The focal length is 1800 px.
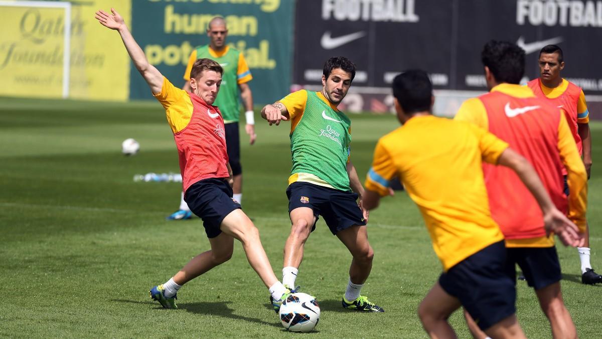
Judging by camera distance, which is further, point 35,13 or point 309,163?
point 35,13

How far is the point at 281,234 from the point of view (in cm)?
2177

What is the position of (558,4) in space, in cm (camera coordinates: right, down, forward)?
(946, -608, 6625)

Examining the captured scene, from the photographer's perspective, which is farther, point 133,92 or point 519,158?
point 133,92

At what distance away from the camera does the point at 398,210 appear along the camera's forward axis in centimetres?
2614

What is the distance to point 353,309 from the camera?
1446 cm

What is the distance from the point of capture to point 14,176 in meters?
31.2

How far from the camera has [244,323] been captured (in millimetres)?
13211

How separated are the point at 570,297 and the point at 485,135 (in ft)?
21.2

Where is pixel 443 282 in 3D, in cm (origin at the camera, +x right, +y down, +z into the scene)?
(75, 59, 940)

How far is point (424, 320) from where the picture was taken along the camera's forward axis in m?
9.62

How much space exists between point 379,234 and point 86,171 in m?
12.5

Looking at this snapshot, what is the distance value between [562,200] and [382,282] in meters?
6.08

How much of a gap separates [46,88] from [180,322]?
6026 centimetres

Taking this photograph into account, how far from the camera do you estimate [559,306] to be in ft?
33.8

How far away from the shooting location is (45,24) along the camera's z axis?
72.5 metres

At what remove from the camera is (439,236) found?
30.4 ft

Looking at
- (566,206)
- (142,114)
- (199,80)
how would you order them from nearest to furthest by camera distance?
(566,206), (199,80), (142,114)

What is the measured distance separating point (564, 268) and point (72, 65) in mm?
55285

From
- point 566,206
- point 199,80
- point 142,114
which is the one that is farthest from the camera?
point 142,114

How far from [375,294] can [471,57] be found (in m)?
51.8

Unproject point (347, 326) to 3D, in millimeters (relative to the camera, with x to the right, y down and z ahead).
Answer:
(342, 1154, 13273)

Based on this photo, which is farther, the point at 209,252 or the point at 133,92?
the point at 133,92
